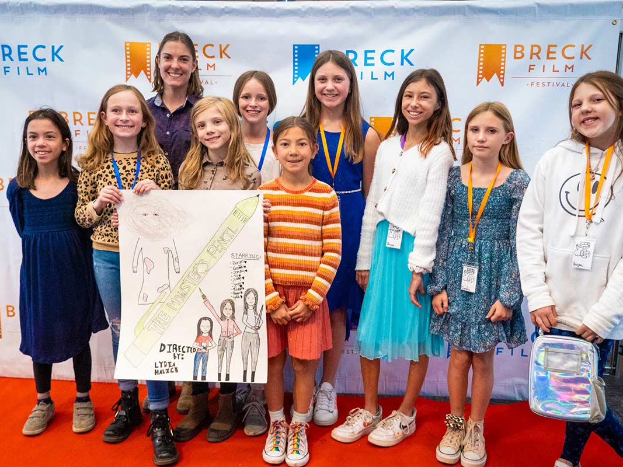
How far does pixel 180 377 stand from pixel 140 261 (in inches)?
21.1

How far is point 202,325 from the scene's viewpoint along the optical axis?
2199 millimetres

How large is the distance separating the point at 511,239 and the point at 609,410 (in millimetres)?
829

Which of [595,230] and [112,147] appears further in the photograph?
[112,147]

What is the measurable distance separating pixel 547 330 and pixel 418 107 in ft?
3.51

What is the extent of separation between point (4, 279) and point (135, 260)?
1432 millimetres

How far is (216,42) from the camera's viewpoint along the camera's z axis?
283 cm

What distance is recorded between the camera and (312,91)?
245 cm

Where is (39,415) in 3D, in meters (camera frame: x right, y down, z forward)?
(-1.36, 0.91, 2.49)

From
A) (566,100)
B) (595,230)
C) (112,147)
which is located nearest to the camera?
(595,230)

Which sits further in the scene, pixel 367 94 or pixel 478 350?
pixel 367 94

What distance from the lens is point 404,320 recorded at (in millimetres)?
2299

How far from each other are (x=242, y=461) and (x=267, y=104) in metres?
1.68

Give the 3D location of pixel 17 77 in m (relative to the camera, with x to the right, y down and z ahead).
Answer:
(-1.71, -0.90, 2.89)

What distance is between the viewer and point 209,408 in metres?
2.76

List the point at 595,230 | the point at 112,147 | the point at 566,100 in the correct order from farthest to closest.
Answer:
1. the point at 566,100
2. the point at 112,147
3. the point at 595,230

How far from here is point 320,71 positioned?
2362 millimetres

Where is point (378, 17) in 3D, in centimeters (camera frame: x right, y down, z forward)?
(36, -118, 276)

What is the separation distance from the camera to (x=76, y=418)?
248cm

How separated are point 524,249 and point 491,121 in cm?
55

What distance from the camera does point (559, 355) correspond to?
6.35ft

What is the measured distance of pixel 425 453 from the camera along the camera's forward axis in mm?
2351

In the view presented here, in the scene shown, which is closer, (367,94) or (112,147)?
(112,147)
